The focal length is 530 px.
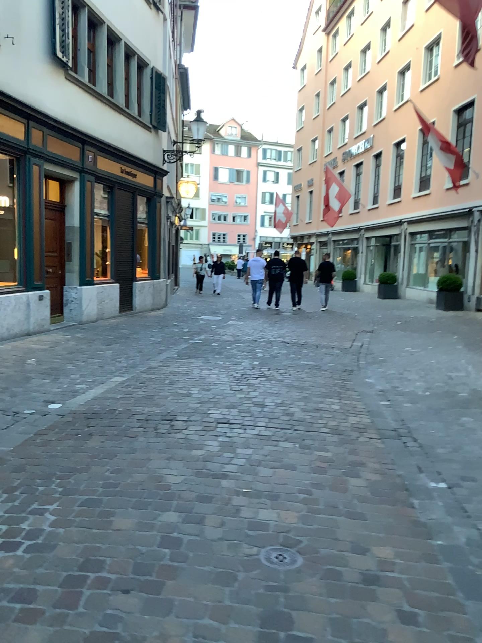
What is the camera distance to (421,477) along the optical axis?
330 cm

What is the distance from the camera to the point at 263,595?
202cm

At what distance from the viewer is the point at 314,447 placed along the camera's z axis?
3.71 m

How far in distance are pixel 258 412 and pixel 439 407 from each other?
5.69 feet

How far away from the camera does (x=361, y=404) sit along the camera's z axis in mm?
4887

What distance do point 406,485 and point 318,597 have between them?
1.33 meters

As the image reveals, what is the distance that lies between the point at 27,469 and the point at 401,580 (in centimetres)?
218

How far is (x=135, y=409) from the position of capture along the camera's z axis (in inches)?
176

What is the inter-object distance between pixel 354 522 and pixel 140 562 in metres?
1.09

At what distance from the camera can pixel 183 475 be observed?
10.3 feet

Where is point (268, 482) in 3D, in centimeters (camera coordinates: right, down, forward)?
(16, 97, 308)

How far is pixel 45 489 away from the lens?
2908 millimetres

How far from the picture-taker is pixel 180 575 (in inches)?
84.1

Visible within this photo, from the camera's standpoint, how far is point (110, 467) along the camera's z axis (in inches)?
127

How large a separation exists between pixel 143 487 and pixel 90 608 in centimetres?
103

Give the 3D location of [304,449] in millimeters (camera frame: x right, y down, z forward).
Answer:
(437, 926, 3654)

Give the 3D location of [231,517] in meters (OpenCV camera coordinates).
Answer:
(-0.04, 1.00, 2.64)
